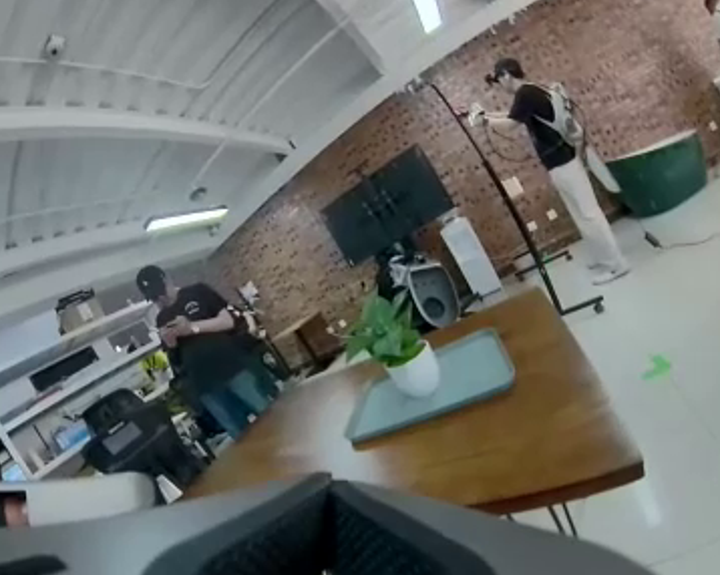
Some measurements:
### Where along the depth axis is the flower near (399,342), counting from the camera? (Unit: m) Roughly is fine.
about 0.5m

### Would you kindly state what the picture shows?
The picture shows a leafy plant in a white pot on a tray atop a wooden table, with two people standing in the room beyond.

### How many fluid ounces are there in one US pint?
16 fluid ounces

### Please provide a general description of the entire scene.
The photo shows a tilted view of an indoor workspace with a brick wall, a white ceiling and a pale, glossy floor. In the foreground, a potted green plant stands on a blue-green tray on a wooden table. Two people in dark shirts are standing in the background, amid a large dark screen, a wheeled stand and cluttered shelves.

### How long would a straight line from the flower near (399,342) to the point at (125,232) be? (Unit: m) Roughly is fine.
about 3.8m

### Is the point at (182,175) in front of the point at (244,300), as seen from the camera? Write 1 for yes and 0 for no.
1

